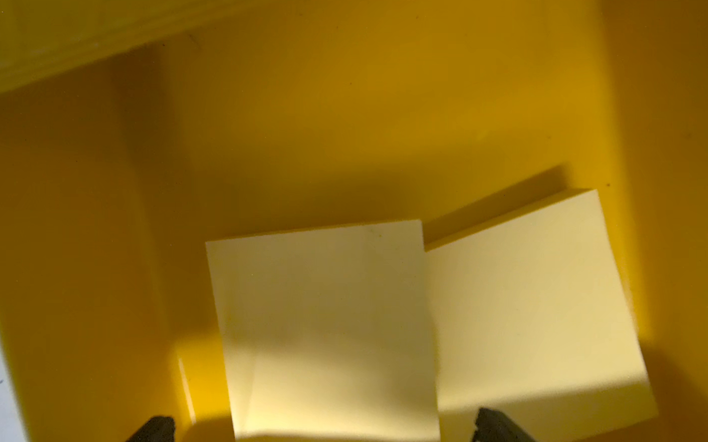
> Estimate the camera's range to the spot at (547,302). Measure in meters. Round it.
0.13 meters
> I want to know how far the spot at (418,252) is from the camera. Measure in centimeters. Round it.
12 centimeters
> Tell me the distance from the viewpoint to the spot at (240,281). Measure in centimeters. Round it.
12 centimeters
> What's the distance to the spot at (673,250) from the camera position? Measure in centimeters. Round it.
12 centimeters
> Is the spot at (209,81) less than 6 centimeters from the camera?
no
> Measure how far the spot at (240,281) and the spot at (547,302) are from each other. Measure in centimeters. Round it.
11 centimeters
